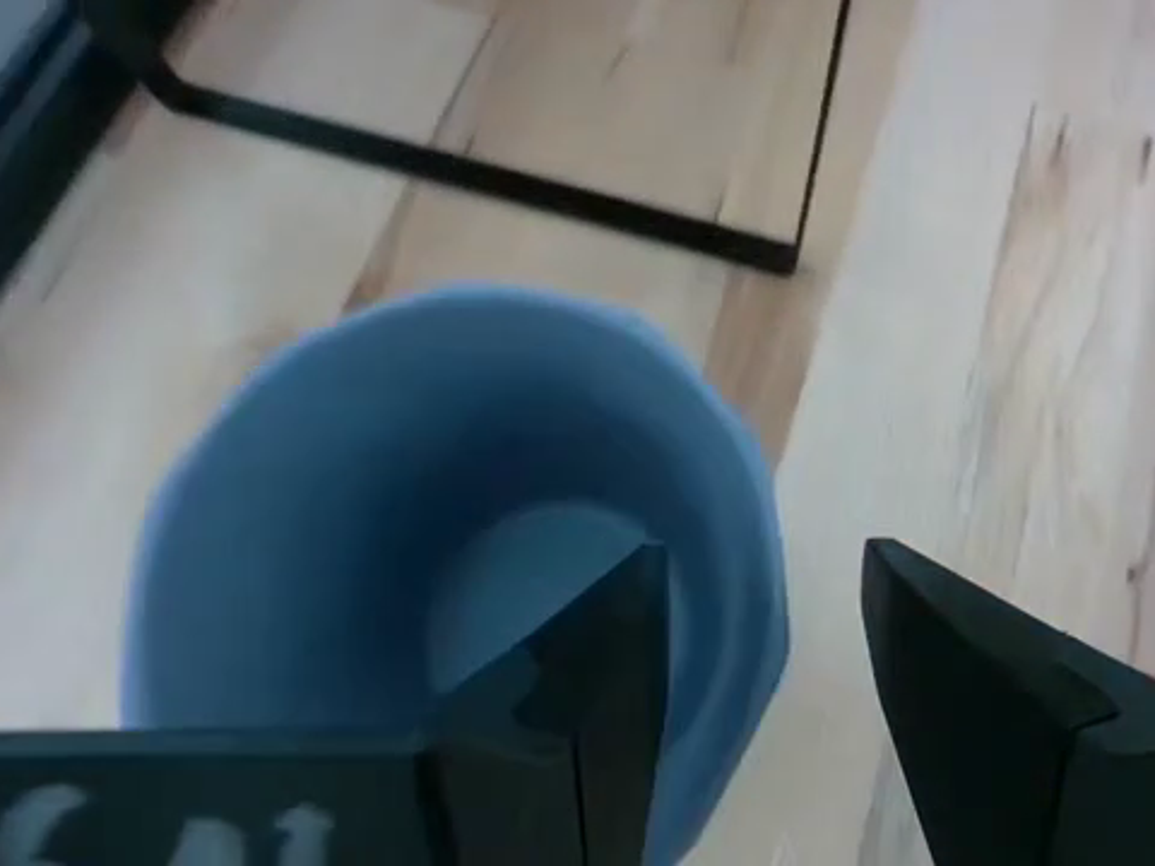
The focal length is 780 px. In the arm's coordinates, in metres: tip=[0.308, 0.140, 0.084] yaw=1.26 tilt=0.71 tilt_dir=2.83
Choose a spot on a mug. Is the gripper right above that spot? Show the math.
Mug: pixel (395, 530)
Where the gripper would land: (762, 577)
Offset right in the image ≈ -0.068 m
Offset up in the image ≈ 0.017 m
Image right, in the arm's axes = (cos(yaw), sin(yaw)) = (cos(1.26), sin(1.26)) = (0.306, 0.952)
Image up, in the arm's axes = (-sin(yaw), cos(yaw)) = (-0.952, 0.306)
Move = offset right · image right + offset up · image up = -0.068 · (0.306, 0.952) + 0.017 · (-0.952, 0.306) = (-0.037, -0.060) m
Goal = tip + move = (0.308, 0.140) + (-0.037, -0.060) = (0.271, 0.080) m
Length of the move = √((-0.037)² + (-0.060)²) = 0.070 m
Lined up (within 0.02 m)? 0.070 ≥ 0.02, so no
